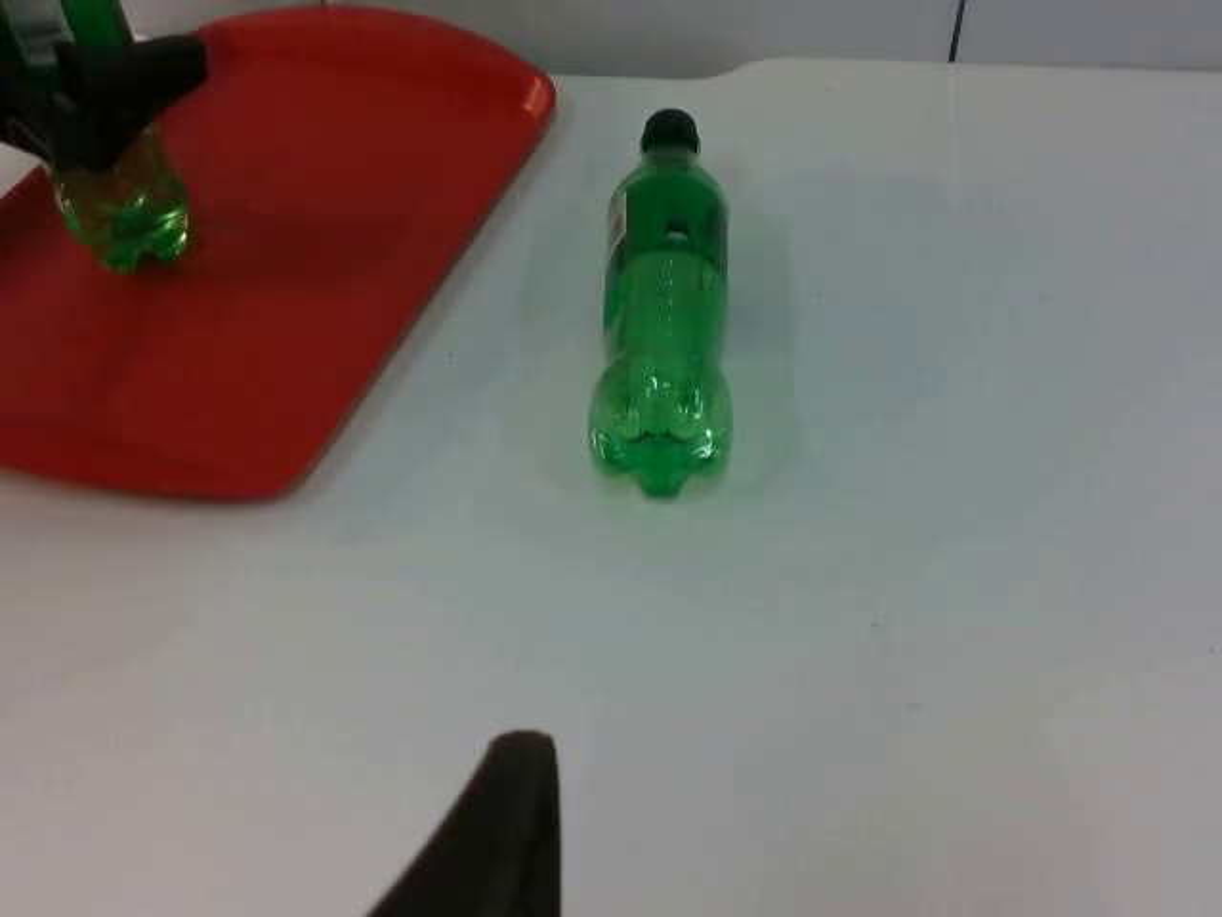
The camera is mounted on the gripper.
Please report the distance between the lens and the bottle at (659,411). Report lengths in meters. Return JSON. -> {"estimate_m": 0.475}
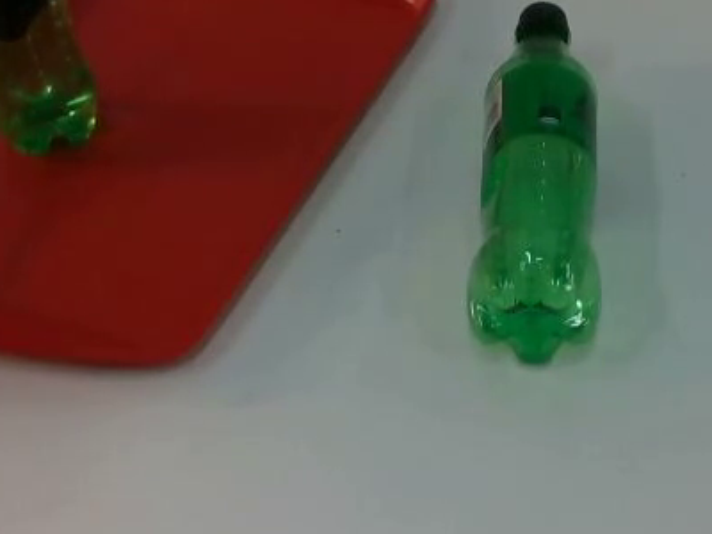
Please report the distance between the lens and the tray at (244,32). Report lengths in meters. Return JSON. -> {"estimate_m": 0.690}
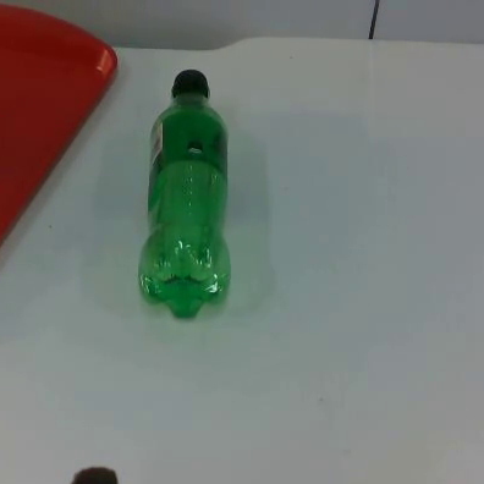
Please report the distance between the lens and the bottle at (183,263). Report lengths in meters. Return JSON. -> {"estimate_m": 0.474}
